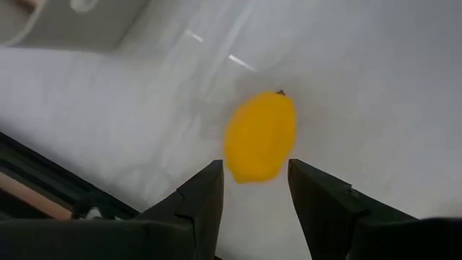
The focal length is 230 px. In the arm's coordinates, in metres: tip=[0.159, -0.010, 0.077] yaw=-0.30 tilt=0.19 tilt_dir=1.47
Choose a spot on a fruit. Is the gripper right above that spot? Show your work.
Fruit: pixel (260, 137)
Going straight down, the gripper lands at: (250, 148)
Gap right in the picture ≈ 0.007 m
Gap up in the picture ≈ 0.007 m
Picture right, in the arm's axes = (cos(yaw), sin(yaw)) = (cos(-0.30), sin(-0.30)) = (0.955, -0.296)
Picture up, in the arm's axes = (-sin(yaw), cos(yaw)) = (0.296, 0.955)
Move = gap right × picture right + gap up × picture up = 0.007 × (0.955, -0.296) + 0.007 × (0.296, 0.955) = (0.009, 0.005) m
Target = tip + move = (0.159, -0.010) + (0.009, 0.005) = (0.168, -0.005) m
Distance to move = √(0.009² + 0.005²) = 0.010 m
Lined up (within 0.02 m)? 0.010 < 0.02, so yes
